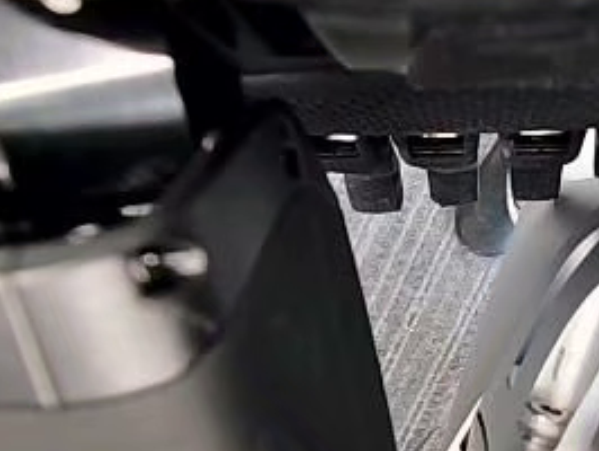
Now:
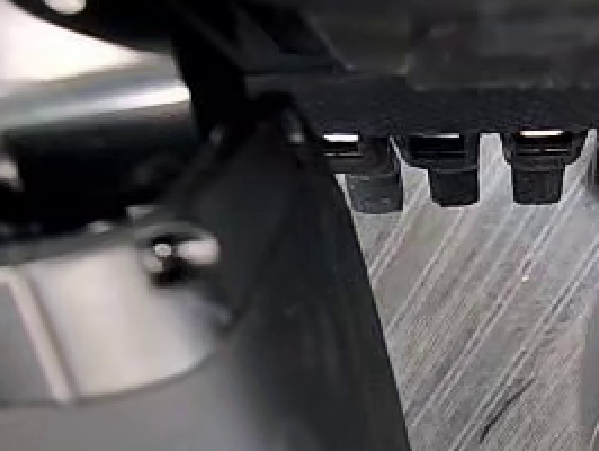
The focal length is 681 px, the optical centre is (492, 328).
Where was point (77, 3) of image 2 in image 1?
on the gripper
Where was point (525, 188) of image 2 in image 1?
on the gripper
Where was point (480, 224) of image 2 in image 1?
hidden
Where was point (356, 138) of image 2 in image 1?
on the gripper
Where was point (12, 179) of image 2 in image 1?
on the gripper
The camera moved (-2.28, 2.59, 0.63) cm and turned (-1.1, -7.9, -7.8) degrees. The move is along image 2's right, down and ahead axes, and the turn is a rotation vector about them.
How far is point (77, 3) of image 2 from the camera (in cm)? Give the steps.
In image 1: it moves with the camera, so can't triangulate
Depth ~ 4.9 cm
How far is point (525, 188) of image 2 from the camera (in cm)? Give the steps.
In image 1: it moves with the camera, so can't triangulate
Depth ~ 13.3 cm
